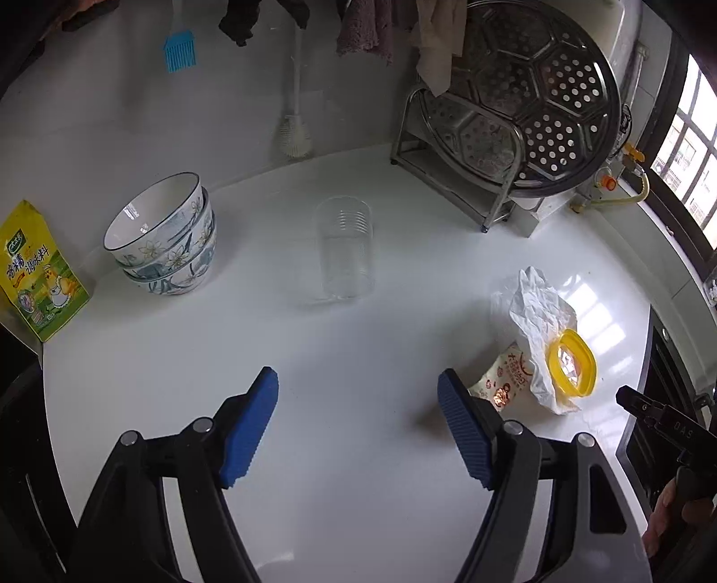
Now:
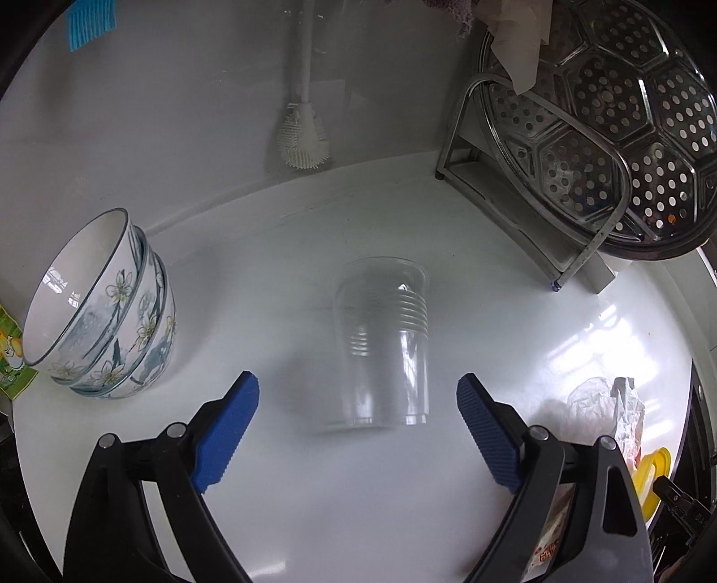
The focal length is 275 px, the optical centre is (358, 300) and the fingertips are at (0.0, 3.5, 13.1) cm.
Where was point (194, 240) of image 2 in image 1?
[220, 204]
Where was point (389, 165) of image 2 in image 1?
[355, 154]
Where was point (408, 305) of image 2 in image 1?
[362, 223]
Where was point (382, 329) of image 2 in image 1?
[347, 242]
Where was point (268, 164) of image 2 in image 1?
[271, 155]
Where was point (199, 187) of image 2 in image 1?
[226, 168]
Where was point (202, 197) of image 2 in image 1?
[228, 175]
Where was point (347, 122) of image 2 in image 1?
[324, 126]
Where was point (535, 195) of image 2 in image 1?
[459, 164]
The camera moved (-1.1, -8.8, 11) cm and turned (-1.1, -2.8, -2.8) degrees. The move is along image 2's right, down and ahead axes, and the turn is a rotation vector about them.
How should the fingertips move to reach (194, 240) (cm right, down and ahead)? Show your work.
In image 1: (220, 204)
Lens distortion: noticeable, but triangulation still works here
Without the rotation = (220, 204) rotated by (1.1, 2.8, 2.8) degrees = (240, 194)
Shift in x = 240 - 194 = 46 px
Pixels from centre = 240 - 358 = -118 px
Depth = (focal length * move right - pixels from centre * move ahead) / shift = (275 * (-1.1) - (-118) * 11) / 46 = (-302.5 - (-1298)) / 46 = 995.5 / 46 = 21.6 cm
Right of the camera ~ -15.1 cm
Down from the camera ~ -5.5 cm
Offset = (right, down, depth) - fingertips = (-15.1, -5.5, 21.6) - (0.0, 3.5, 13.1) = (-15.1, -9.0, 8.5) cm
Between the fingers? no
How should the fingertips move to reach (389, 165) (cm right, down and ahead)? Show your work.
In image 1: (355, 154)
Lens distortion: too large to triangulate
Estimated depth ~ 29.1 cm
Right of the camera ~ 3.6 cm
Down from the camera ~ -15.7 cm
Offset = (right, down, depth) - fingertips = (3.6, -15.7, 29.1) - (0.0, 3.5, 13.1) = (3.6, -19.2, 16.0) cm
Between the fingers? no
